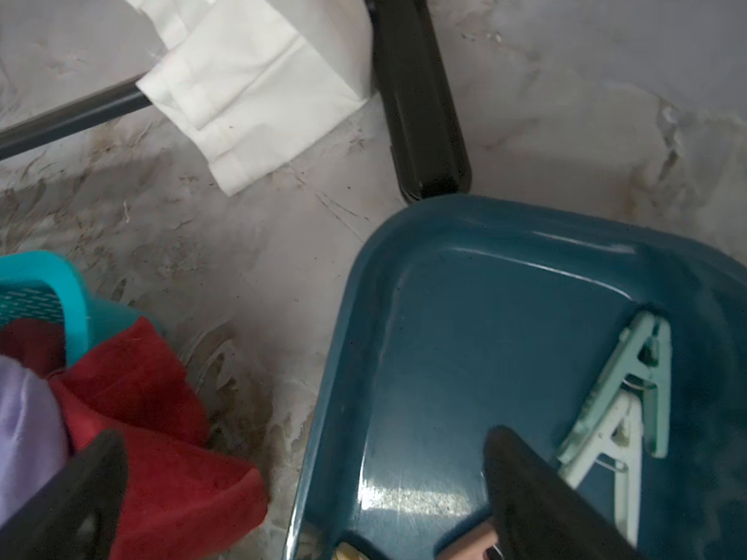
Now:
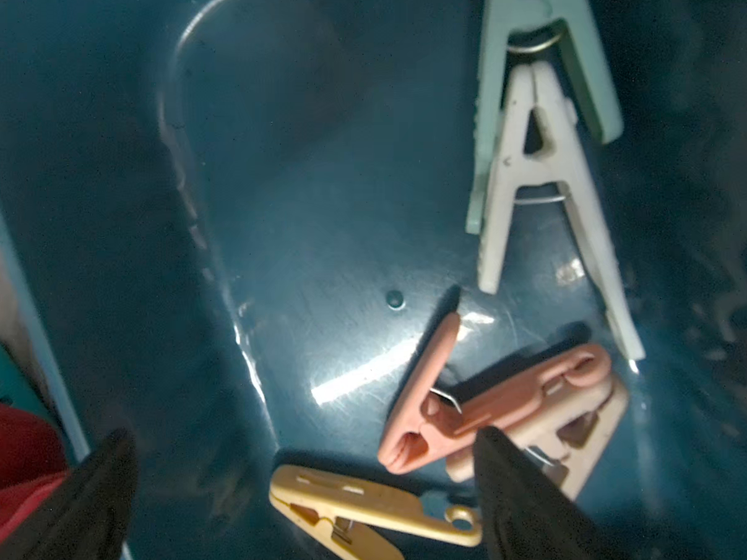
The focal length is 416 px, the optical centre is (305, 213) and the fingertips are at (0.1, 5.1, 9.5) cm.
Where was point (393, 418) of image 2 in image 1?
[454, 549]
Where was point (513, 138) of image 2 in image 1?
[608, 425]
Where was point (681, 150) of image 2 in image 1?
[694, 485]
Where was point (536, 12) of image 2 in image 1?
[644, 373]
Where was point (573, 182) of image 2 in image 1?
[631, 467]
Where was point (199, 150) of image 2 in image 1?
[403, 308]
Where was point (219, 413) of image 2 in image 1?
[333, 481]
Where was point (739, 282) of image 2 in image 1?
out of view
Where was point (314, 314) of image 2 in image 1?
[427, 449]
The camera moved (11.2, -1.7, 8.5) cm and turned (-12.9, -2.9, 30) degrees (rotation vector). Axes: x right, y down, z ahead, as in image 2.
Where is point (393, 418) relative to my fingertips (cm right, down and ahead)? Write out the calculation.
Same point in image 1: (454, 549)
Lens distortion: small
Corrected for the turn = (454, 549) rotated by (12.9, 2.9, -30) degrees = (572, 319)
Disparity in x = 572 - 393 = 179 px
Pixels from centre = 572 - 305 = 267 px
Depth = (focal length × move right - pixels from centre × move ahead) / disparity = (416 × 11.2 - 267 × 8.5) / 179 = (4659.2 - 2269.5) / 179 = 2389.7 / 179 = 13.4 cm
Right of the camera ≈ 2.8 cm
Down from the camera ≈ 6.2 cm
From the fingertips = (right, down, depth) - fingertips = (2.8, 6.2, 13.4) - (0.1, 5.1, 9.5) = (2.7, 1.1, 3.9) cm
Between the fingers? no
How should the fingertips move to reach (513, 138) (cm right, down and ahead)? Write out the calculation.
Same point in image 1: (608, 425)
Lens distortion: small
Corrected for the turn = (608, 425) rotated by (12.9, 2.9, -30) degrees = (670, 149)
Disparity in x = 670 - 513 = 157 px
Pixels from centre = 670 - 305 = 365 px
Depth = (focal length × move right - pixels from centre × move ahead) / disparity = (416 × 11.2 - 365 × 8.5) / 157 = (4659.2 - 3102.5) / 157 = 1556.7 / 157 = 9.9 cm
Right of the camera = (x - centre x) × depth / focal length = (513 - 305) × 9.9 / 416 = 5.0 cm
Down from the camera = (y - centre y) × depth / focal length = (138 - 213) × 9.9 / 416 = -1.8 cm
From the fingertips = (right, down, depth) - fingertips = (5.0, -1.8, 9.9) - (0.1, 5.1, 9.5) = (4.9, -6.9, 0.4) cm
Between the fingers? no
